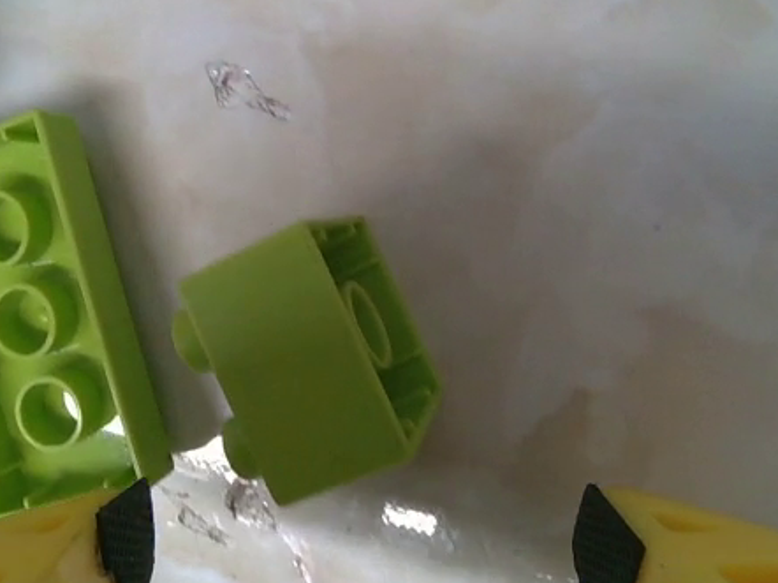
- Suppose a straight sweep across the picture passes the long upturned lime brick at (22,314) and then the small lime brick at (314,360). Does it end on the left or right side?
= right
- If this photo were cut into a left photo and a right photo, which one, left or right, would the long upturned lime brick at (22,314) mostly be missing from?
= right
